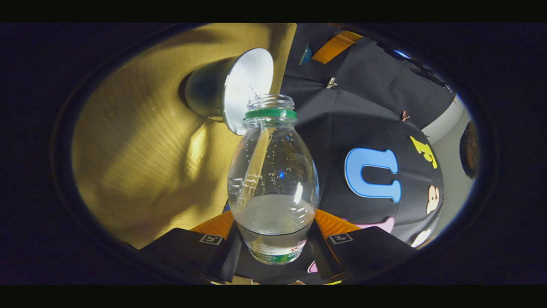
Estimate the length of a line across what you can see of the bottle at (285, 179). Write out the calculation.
Physical size: about 6.0 cm
Edge pixels: (227, 179), (317, 179)
Size in pixels = 317 - 227 = 90 px
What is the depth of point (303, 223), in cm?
8.3
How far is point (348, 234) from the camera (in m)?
0.069
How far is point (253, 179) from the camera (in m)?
0.078
